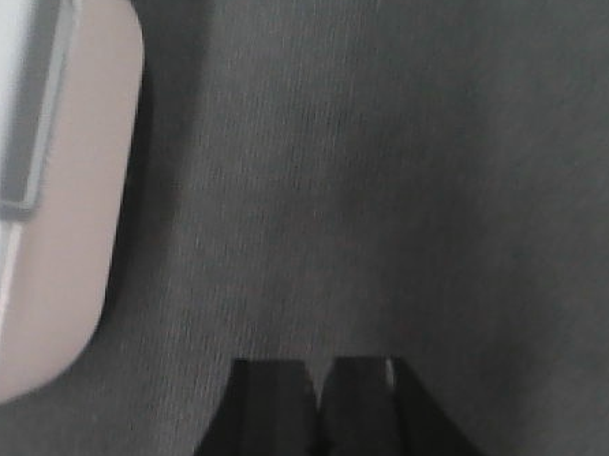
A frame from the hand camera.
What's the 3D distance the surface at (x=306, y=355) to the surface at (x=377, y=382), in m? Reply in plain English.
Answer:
The 3D distance between the surface at (x=306, y=355) and the surface at (x=377, y=382) comes to 0.185 m.
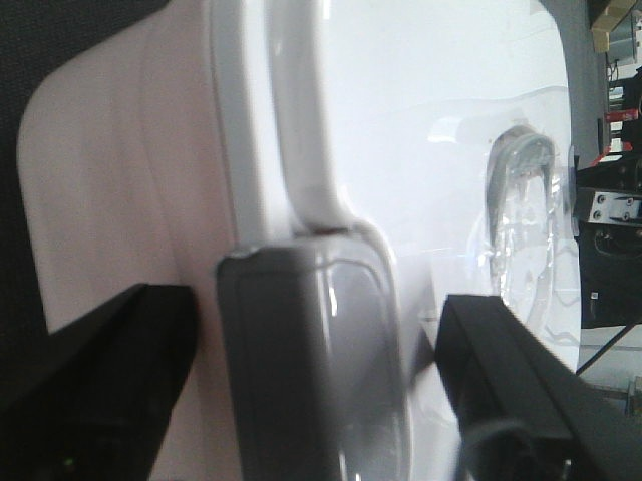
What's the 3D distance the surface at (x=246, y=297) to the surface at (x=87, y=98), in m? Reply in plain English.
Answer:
The 3D distance between the surface at (x=246, y=297) and the surface at (x=87, y=98) comes to 0.066 m.
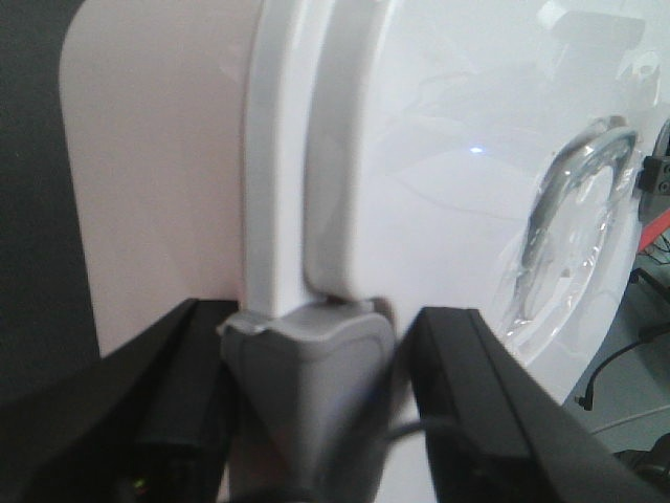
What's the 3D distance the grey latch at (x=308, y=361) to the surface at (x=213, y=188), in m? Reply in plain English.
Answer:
The 3D distance between the grey latch at (x=308, y=361) and the surface at (x=213, y=188) comes to 0.036 m.
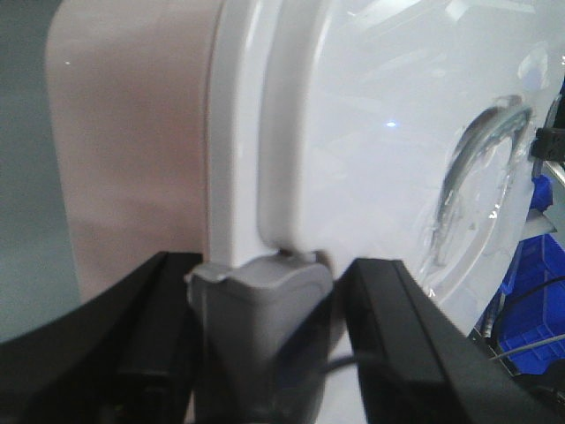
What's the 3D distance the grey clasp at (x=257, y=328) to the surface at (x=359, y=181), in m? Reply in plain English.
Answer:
The 3D distance between the grey clasp at (x=257, y=328) and the surface at (x=359, y=181) comes to 0.048 m.
